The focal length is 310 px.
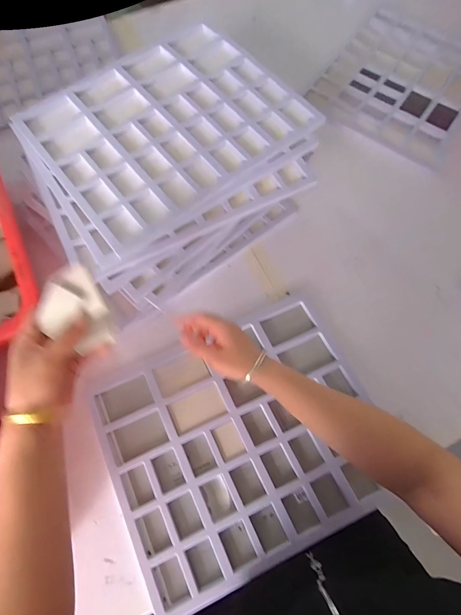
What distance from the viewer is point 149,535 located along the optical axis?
43.8cm

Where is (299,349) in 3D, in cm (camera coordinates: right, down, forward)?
(12.0, 7.6, 55.9)

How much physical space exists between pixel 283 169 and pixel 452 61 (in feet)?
2.06

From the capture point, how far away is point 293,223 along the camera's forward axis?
632 mm

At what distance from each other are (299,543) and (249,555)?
75 mm

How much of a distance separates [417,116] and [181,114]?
559 millimetres

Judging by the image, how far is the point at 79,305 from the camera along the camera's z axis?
29.7 centimetres

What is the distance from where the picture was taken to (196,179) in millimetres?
495

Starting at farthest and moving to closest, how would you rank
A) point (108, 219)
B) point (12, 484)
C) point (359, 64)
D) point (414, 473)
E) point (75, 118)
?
point (359, 64) > point (75, 118) > point (108, 219) > point (414, 473) > point (12, 484)

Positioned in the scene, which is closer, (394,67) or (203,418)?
(203,418)

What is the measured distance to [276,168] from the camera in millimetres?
540

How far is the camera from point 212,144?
0.52 m

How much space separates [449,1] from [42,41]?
1.04 m

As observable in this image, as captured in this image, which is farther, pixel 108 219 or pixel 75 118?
pixel 75 118

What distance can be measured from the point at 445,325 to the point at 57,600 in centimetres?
69.4

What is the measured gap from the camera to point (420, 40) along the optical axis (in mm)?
839

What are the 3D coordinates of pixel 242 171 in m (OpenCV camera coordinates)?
(0.016, -0.220, 0.509)

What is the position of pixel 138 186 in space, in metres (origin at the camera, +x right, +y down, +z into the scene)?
(-0.148, -0.190, 0.479)

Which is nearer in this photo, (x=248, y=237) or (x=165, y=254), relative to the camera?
(x=165, y=254)

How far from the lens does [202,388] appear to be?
51.4 cm

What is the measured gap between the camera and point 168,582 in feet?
1.37

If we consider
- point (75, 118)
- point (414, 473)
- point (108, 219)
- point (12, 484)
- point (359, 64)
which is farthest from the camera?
point (359, 64)

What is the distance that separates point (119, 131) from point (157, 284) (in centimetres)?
26.6
